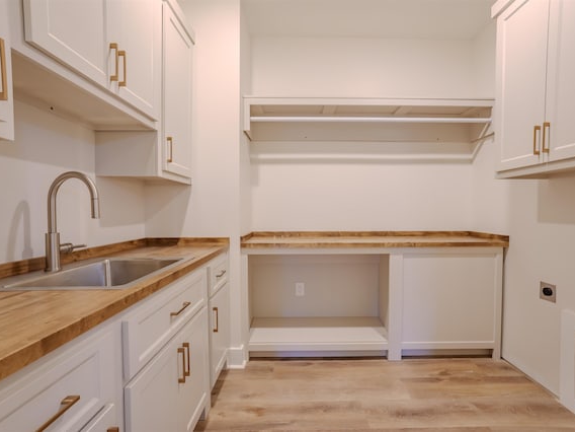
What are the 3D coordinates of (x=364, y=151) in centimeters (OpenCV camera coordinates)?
(68, -56, 259)

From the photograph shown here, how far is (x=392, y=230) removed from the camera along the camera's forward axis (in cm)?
261

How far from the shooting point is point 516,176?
168 cm

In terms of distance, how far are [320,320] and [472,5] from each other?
2.67m

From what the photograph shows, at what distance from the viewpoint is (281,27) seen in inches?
96.9

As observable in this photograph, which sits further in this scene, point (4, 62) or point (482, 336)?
point (482, 336)

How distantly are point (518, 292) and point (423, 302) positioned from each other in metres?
0.62

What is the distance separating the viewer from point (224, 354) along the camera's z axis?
1.92 m

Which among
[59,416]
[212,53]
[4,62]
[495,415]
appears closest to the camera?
[59,416]

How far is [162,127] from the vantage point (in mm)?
1654

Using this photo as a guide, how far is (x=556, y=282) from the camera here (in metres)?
1.69

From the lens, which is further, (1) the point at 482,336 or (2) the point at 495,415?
(1) the point at 482,336

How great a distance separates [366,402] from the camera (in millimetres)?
1692

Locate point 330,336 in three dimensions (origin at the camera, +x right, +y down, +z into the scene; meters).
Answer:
(0.33, 0.90, 2.25)

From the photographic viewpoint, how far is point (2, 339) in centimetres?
57

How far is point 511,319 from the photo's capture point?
2037 mm

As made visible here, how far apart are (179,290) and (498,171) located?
1.90m

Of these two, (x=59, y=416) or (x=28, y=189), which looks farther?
(x=28, y=189)

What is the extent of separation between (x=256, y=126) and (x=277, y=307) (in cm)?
158

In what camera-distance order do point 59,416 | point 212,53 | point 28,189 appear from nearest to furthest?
point 59,416 → point 28,189 → point 212,53

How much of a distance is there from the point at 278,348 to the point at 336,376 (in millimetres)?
444

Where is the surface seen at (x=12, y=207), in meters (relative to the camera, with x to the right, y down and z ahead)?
(-1.04, -0.03, 1.18)

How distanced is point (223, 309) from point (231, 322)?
242 millimetres
